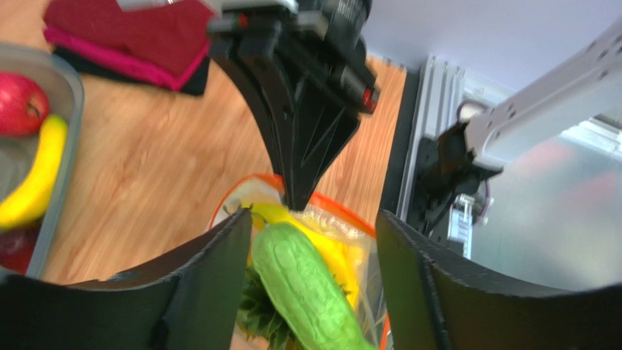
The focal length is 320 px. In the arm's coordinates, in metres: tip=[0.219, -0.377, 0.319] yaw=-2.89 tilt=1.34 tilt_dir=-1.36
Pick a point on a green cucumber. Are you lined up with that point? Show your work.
Green cucumber: pixel (305, 293)
Going straight down, the gripper lands at: (291, 253)
Gap right in the image ≈ 0.011 m
Gap up in the image ≈ -0.025 m
Image right, in the arm's axes = (cos(yaw), sin(yaw)) = (cos(-2.89), sin(-2.89)) = (-0.969, -0.249)
Image up, in the arm's axes = (-sin(yaw), cos(yaw)) = (0.249, -0.969)
Move = gap right × image right + gap up × image up = 0.011 × (-0.969, -0.249) + (-0.025) × (0.249, -0.969) = (-0.017, 0.021) m
New position = tip + move = (0.219, -0.377) + (-0.017, 0.021) = (0.202, -0.356) m
Length of the move = √((-0.017)² + 0.021²) = 0.027 m
Lined up (within 0.02 m)? 0.027 ≥ 0.02, so no
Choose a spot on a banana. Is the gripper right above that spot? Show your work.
Banana: pixel (25, 204)
Going straight down, the gripper lands at: (291, 253)
Gap right in the image ≈ -0.284 m
Gap up in the image ≈ 0.076 m
Image right, in the arm's axes = (cos(yaw), sin(yaw)) = (cos(-2.89), sin(-2.89)) = (-0.969, -0.249)
Image up, in the arm's axes = (-sin(yaw), cos(yaw)) = (0.249, -0.969)
Move = gap right × image right + gap up × image up = -0.284 × (-0.969, -0.249) + 0.076 × (0.249, -0.969) = (0.294, -0.003) m
New position = tip + move = (0.219, -0.377) + (0.294, -0.003) = (0.513, -0.380) m
Length of the move = √(0.294² + (-0.003)²) = 0.294 m
Lined up (within 0.02 m)? 0.294 ≥ 0.02, so no
